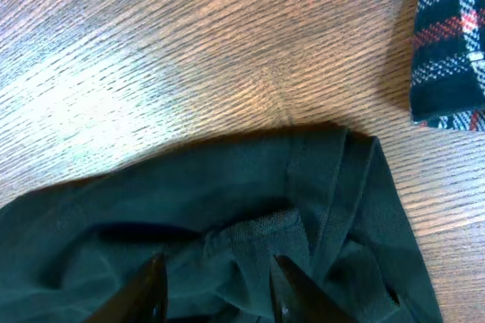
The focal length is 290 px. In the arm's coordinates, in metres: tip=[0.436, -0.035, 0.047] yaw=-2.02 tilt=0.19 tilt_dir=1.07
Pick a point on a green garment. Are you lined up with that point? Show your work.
Green garment: pixel (226, 203)
Going straight down, the gripper lands at: (246, 188)
Error right in the picture ≈ -0.010 m
Error up in the picture ≈ -0.011 m
Picture right, in the arm's axes = (cos(yaw), sin(yaw)) = (cos(-2.02), sin(-2.02)) = (-0.434, -0.901)
Picture up, in the arm's axes = (-sin(yaw), cos(yaw)) = (0.901, -0.434)
Move = error right · picture right + error up · picture up = -0.010 · (-0.434, -0.901) + (-0.011) · (0.901, -0.434) = (-0.006, 0.014) m
Target = tip + move = (0.436, -0.035) + (-0.006, 0.014) = (0.430, -0.021) m
Length of the move = √((-0.006)² + 0.014²) = 0.015 m
Lined up (within 0.02 m)? 0.015 < 0.02, so yes
